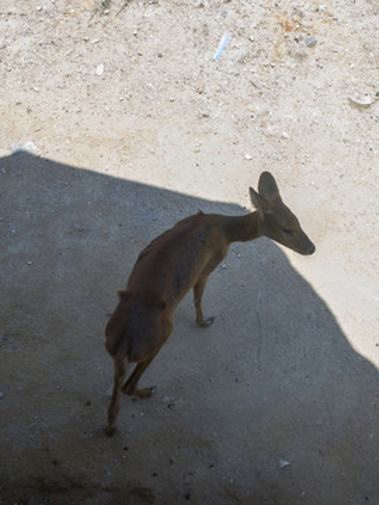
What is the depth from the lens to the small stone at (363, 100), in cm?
831.2
